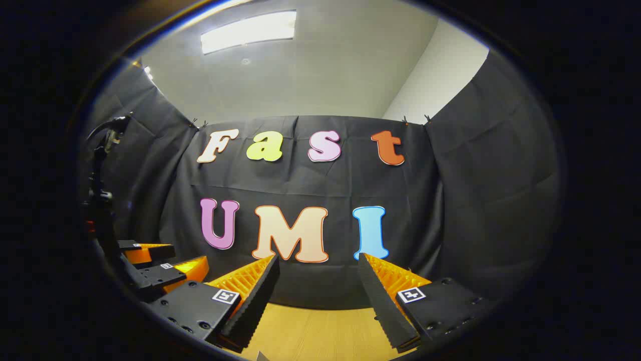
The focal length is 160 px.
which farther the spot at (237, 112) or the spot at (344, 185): The spot at (237, 112).
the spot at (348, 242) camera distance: 70.1 cm.
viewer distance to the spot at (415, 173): 78.9 cm.
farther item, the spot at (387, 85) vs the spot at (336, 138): The spot at (387, 85).
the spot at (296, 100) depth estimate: 211.2 cm.
